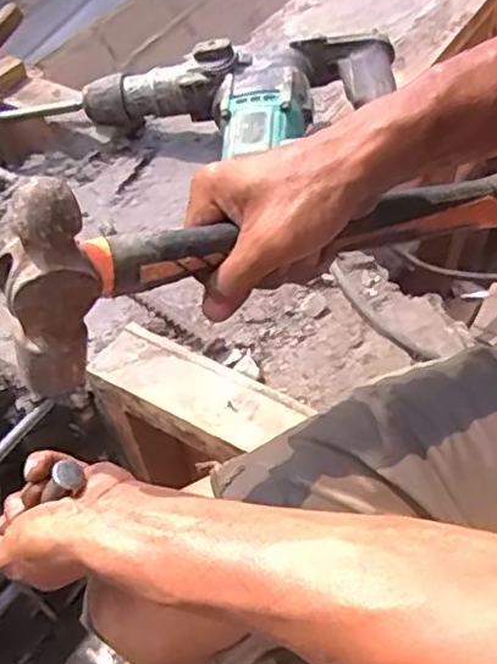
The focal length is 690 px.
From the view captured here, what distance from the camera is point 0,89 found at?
907 millimetres

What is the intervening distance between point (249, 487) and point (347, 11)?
2.770 feet

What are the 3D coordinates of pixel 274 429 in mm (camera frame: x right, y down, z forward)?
(21, 81, 571)

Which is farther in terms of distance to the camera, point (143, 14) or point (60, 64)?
point (143, 14)

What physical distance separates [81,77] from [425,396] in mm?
890

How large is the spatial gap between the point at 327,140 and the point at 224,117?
1.260 feet

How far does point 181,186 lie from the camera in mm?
809

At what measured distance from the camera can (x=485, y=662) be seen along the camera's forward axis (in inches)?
10.56

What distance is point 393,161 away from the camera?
1.256ft

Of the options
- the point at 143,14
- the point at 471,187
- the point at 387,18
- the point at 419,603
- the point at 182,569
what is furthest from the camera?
the point at 143,14

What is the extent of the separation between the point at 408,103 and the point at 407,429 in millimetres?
194

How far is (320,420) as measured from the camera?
47.5 centimetres

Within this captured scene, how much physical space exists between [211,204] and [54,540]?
0.205 meters

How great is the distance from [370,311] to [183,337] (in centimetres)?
18.3

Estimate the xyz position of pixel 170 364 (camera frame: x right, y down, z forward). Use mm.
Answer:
(-71, 30, 625)

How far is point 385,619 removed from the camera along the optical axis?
11.40 inches

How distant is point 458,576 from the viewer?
29.3cm

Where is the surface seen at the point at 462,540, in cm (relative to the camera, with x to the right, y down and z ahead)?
(9.7, 9.5, 31.0)

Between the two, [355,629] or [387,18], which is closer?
[355,629]

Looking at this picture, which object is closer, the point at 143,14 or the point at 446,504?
the point at 446,504

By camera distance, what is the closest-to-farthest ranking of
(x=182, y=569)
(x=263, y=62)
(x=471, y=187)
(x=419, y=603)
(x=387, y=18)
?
(x=419, y=603) < (x=182, y=569) < (x=471, y=187) < (x=263, y=62) < (x=387, y=18)

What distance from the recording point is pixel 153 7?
121.3 cm

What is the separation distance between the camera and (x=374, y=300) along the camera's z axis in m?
0.683
